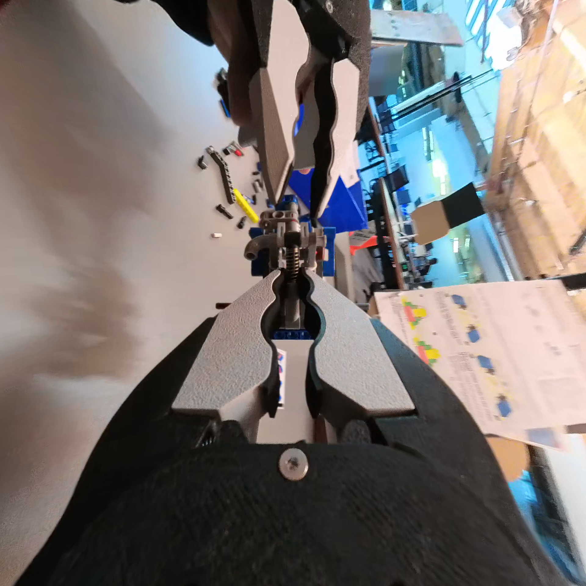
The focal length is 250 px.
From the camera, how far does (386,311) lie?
1.719 feet

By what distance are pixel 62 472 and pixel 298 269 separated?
18.0 centimetres

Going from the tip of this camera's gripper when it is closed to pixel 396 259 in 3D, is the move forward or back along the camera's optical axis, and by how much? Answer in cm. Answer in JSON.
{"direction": "forward", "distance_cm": 172.0}

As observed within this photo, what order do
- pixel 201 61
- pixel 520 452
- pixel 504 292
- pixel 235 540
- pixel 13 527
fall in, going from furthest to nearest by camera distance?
pixel 504 292
pixel 520 452
pixel 201 61
pixel 13 527
pixel 235 540

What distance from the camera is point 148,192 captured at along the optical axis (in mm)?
227

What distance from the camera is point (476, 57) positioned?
14.663 ft

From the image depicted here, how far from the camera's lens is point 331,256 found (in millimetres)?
166

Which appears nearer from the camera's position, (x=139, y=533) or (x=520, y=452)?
(x=139, y=533)

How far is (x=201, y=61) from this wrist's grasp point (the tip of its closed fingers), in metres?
0.374

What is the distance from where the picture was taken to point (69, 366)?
155mm

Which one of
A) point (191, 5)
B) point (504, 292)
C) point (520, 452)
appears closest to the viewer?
point (191, 5)

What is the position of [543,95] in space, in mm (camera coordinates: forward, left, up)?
(4195, -4273, 3367)

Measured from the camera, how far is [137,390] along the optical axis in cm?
6.8

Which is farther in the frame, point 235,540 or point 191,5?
point 191,5

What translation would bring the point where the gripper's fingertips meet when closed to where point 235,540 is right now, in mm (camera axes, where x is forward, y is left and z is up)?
(-112, 9, -55)

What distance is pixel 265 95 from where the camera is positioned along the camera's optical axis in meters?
0.127

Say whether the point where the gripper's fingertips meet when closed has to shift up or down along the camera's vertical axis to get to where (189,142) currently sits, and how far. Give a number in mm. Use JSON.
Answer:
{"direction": "up", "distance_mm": 161}

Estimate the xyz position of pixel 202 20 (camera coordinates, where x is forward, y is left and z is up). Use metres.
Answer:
(0.184, 0.067, 0.203)

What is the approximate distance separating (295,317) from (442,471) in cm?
9.4

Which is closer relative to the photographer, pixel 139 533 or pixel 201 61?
pixel 139 533

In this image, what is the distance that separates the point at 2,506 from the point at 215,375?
6.10 inches

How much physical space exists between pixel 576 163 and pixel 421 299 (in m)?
5.502

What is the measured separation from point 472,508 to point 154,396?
74mm

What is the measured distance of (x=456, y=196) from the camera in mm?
1823

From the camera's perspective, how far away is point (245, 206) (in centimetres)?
34.5

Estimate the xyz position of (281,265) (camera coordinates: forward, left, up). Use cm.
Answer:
(14.0, 0.6, 1.6)

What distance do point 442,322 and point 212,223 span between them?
481 millimetres
